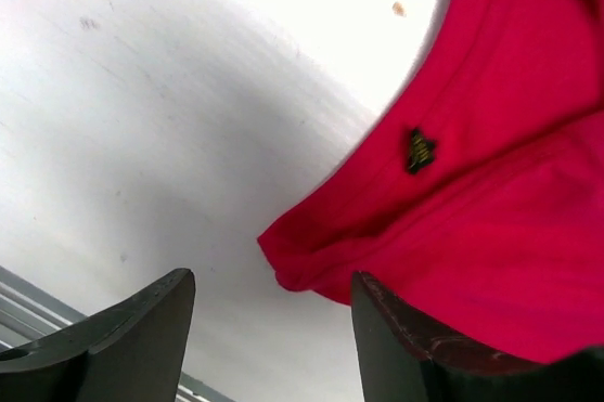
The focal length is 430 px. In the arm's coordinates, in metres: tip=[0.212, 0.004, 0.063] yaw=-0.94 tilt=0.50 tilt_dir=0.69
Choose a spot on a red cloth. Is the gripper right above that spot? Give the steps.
Red cloth: at (509, 240)
Spot straight below the gripper: (278, 228)
Offset right in the image: about 0.101 m
Offset up in the image: about -0.001 m
Image right, in the arm's axes = (cos(yaw), sin(yaw)) = (cos(-0.94), sin(-0.94)) = (0.590, -0.808)
Image up, in the arm's axes = (-sin(yaw), cos(yaw)) = (0.808, 0.590)
Move = offset right * image right + offset up * image up = 0.101 * (0.590, -0.808) + (-0.001) * (0.808, 0.590) = (0.059, -0.082) m
Goal = tip + move = (0.212, 0.004) + (0.059, -0.082) = (0.271, -0.078) m
Length of the move = sqrt(0.059^2 + (-0.082)^2) = 0.101 m
Lined up (within 0.02 m)? 0.101 >= 0.02, so no
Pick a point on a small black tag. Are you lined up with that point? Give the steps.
Small black tag: at (422, 147)
Spot straight below the gripper: (278, 228)
Offset right in the image: about 0.059 m
Offset up in the image: about 0.039 m
Image right, in the arm's axes = (cos(yaw), sin(yaw)) = (cos(-0.94), sin(-0.94)) = (0.590, -0.808)
Image up, in the arm's axes = (-sin(yaw), cos(yaw)) = (0.808, 0.590)
Move = offset right * image right + offset up * image up = 0.059 * (0.590, -0.808) + 0.039 * (0.808, 0.590) = (0.066, -0.025) m
Goal = tip + move = (0.212, 0.004) + (0.066, -0.025) = (0.278, -0.021) m
Length of the move = sqrt(0.066^2 + (-0.025)^2) = 0.071 m
Lined up (within 0.02 m)? 0.071 >= 0.02, so no
